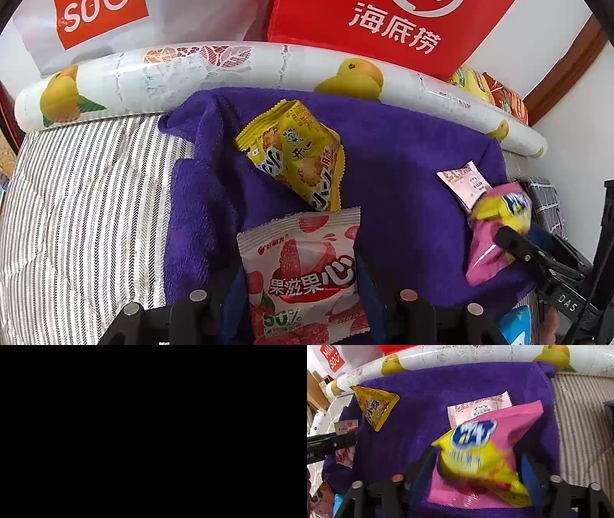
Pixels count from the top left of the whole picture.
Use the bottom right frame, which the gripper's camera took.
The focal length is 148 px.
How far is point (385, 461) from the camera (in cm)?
16.7
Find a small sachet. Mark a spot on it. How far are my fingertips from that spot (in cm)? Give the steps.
Where the fingertips would meet: pixel (477, 451), depth ≈ 12.9 cm
Small sachet: pixel (481, 408), depth ≈ 16.7 cm
Ahead = object depth − fingertip depth = 16.7 − 12.9 = 3.8 cm
Right of the fingertips ≈ 0.4 cm
Down from the fingertips ≈ -3.9 cm
Total distance = √(ahead² + right² + down²) = √(3.8² + 0.4² + (-3.9)²) = 5.5 cm
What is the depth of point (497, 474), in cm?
8.5
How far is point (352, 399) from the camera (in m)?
0.212
